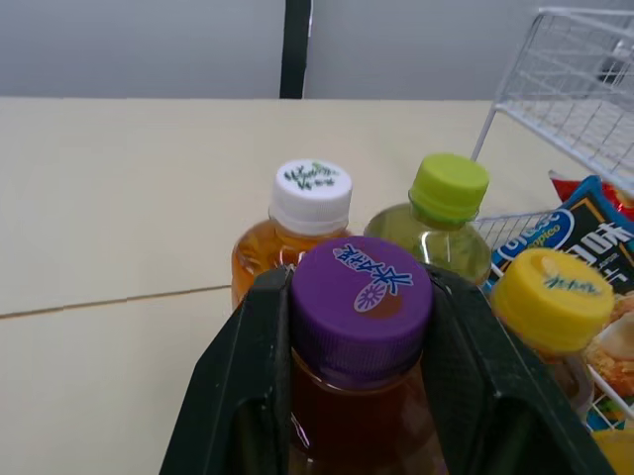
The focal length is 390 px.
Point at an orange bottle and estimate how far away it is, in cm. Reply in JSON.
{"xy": [309, 208], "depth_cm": 13.0}
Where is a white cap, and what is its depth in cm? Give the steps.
Location: (311, 188)
Endpoints: (272, 192), (349, 202)
Size in pixels = √((349 − 272)² + (202 − 192)²) = 78 px
Actual size ≈ 2.7 cm
Distance from the camera = focal length × actual size ÷ size in pixels = 390 × 2.7 ÷ 78 = 13.5 cm
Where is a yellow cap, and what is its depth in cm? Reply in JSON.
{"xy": [551, 299], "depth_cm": 10.8}
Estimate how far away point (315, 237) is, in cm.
13.7
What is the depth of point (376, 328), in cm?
7.6
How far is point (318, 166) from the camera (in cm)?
14.2
